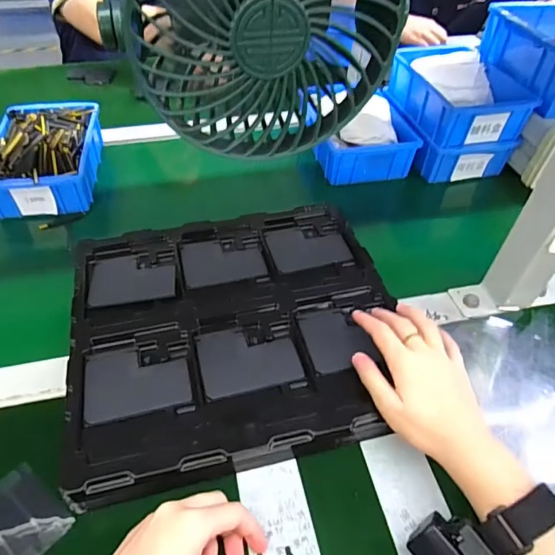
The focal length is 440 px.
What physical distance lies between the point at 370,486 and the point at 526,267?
26.7 centimetres

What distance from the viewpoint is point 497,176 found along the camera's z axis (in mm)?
697

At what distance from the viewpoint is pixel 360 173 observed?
25.27 inches

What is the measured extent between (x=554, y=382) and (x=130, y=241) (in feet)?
1.546

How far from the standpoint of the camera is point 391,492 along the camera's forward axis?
375mm

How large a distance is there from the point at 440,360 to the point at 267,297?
0.174 meters

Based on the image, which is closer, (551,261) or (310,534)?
(310,534)

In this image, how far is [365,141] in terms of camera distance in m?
0.641

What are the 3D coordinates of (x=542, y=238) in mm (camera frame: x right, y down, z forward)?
(252, -38, 430)

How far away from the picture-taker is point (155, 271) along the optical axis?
47.8 cm

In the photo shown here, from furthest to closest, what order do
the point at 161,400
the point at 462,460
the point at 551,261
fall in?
the point at 551,261 > the point at 161,400 > the point at 462,460

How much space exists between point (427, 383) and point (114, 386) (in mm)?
266

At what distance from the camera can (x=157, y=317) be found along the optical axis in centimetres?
43.8

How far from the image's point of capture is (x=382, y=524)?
1.173 feet

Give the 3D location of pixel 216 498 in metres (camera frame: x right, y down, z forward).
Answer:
(-0.047, 0.166, 0.338)

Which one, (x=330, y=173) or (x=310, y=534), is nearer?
(x=310, y=534)

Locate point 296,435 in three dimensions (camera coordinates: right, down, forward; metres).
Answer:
(0.015, 0.128, 0.364)

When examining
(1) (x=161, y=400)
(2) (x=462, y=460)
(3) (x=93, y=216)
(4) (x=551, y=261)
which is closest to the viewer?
(2) (x=462, y=460)

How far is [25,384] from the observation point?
1.372ft

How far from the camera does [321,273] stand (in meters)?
0.494

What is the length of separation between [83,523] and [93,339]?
151 mm

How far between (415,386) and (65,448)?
283mm
